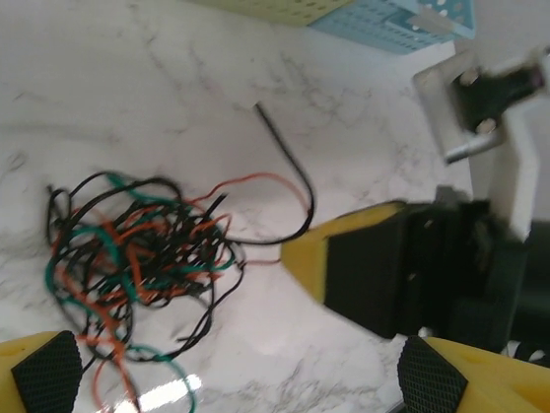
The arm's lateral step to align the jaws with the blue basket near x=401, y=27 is 0.157 m to the right.
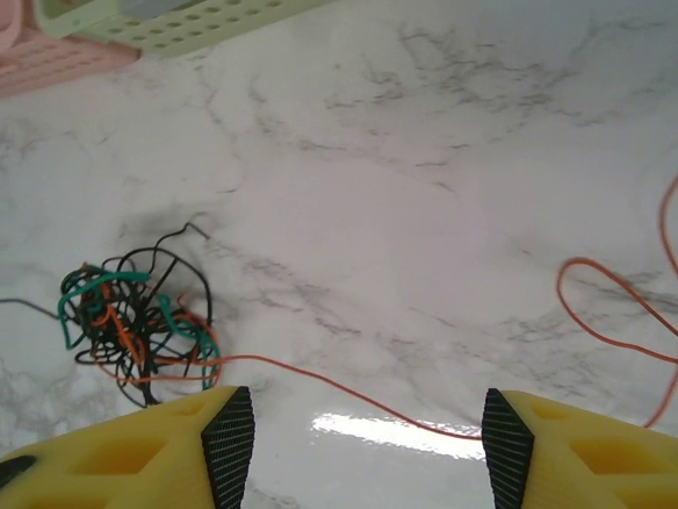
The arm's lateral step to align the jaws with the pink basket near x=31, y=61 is 0.222 m to the left.
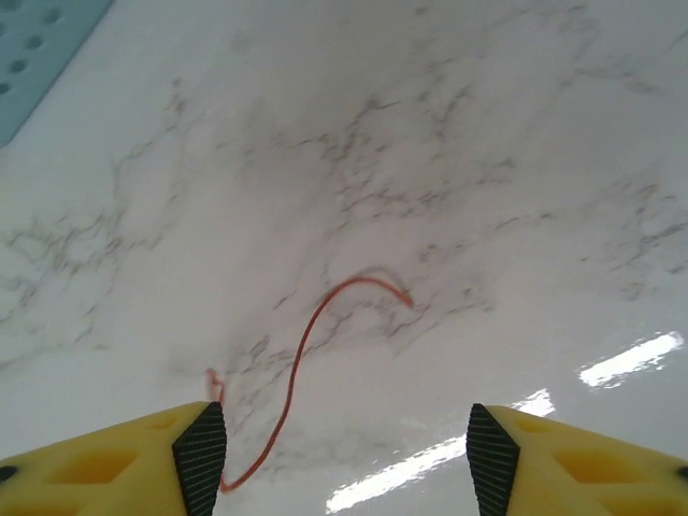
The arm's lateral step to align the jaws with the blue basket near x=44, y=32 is 0.130 m to the left.
